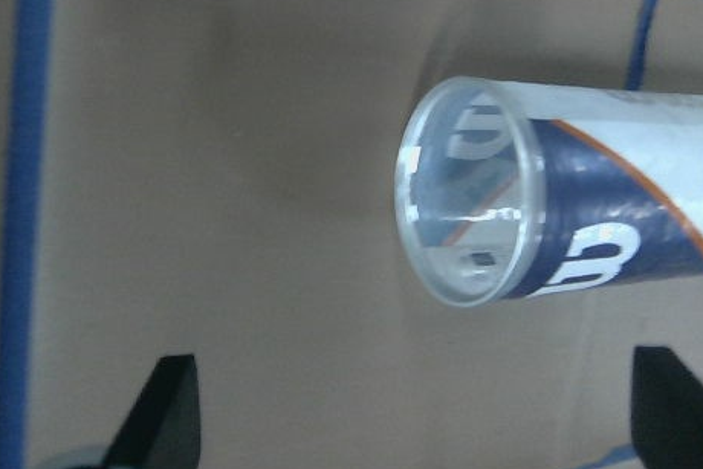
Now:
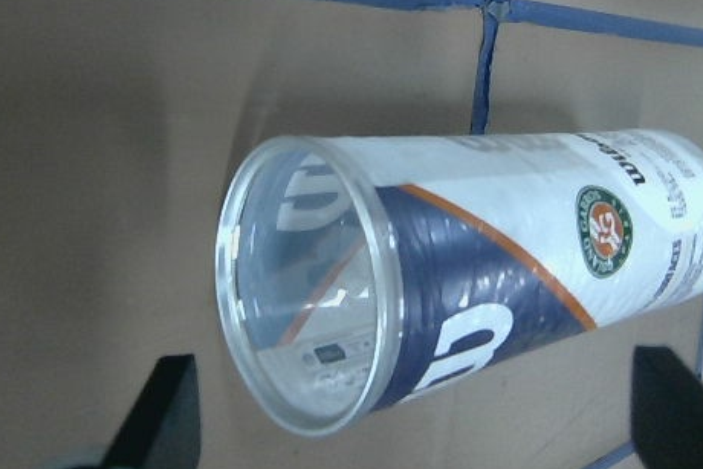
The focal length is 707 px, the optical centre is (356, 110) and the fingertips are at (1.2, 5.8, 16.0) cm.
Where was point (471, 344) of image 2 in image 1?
[600, 253]
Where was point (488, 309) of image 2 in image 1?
[617, 227]
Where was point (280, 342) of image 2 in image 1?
[443, 243]
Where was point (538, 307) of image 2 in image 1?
[664, 235]
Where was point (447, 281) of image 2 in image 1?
[583, 199]
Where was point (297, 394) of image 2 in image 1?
[452, 279]
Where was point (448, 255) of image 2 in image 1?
[586, 179]
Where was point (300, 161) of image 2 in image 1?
[471, 99]
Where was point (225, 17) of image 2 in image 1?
out of view
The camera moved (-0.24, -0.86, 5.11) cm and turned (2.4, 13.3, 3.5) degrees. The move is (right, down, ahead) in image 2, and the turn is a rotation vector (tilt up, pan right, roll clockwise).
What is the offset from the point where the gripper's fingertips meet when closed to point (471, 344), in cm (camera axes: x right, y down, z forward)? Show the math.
Match in image 1: (600, 253)
Lens distortion: small
With the camera's turn undone = (600, 253) rotated by (-2.4, -13.3, -3.5) degrees = (437, 266)
Disparity in y = 266 − 344 = -78 px
Pixels from centre = 266 − 110 = 156 px
Depth = (focal length × move down − pixels from centre × move ahead) ÷ disparity = (707 × (-0.86) − 156 × 5.11) ÷ (-78) = (-608.02 − 797.16) ÷ (-78) = -1405.18 ÷ (-78) = 18.0 cm
Right of the camera = (x − centre x) × depth ÷ focal length = (471 − 356) × 18.0 ÷ 707 = 2.9 cm
Down from the camera = (y − centre y) × depth ÷ focal length = (344 − 110) × 18.0 ÷ 707 = 6.0 cm
Offset = (right, down, depth) − fingertips = (2.9, 6.0, 18.0) − (1.2, 5.8, 16.0) = (1.7, 0.2, 2.0) cm
If I closed now, would that point be between the fingertips? no
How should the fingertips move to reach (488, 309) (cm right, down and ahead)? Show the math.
Match in image 1: (617, 227)
Lens distortion: small
With the camera's turn undone = (617, 227) rotated by (-2.4, -13.3, -3.5) degrees = (451, 240)
Disparity in y = 240 − 309 = -69 px
Pixels from centre = 240 − 110 = 130 px
Depth = (focal length × move down − pixels from centre × move ahead) ÷ disparity = (707 × (-0.86) − 130 × 5.11) ÷ (-69) = (-608.02 − 664.3) ÷ (-69) = -1272.32 ÷ (-69) = 18.4 cm
Right of the camera = (x − centre x) × depth ÷ focal length = (488 − 356) × 18.4 ÷ 707 = 3.4 cm
Down from the camera = (y − centre y) × depth ÷ focal length = (309 − 110) × 18.4 ÷ 707 = 5.2 cm
Offset = (right, down, depth) − fingertips = (3.4, 5.2, 18.4) − (1.2, 5.8, 16.0) = (2.2, -0.6, 2.4) cm
If I closed now, would that point be between the fingertips? no
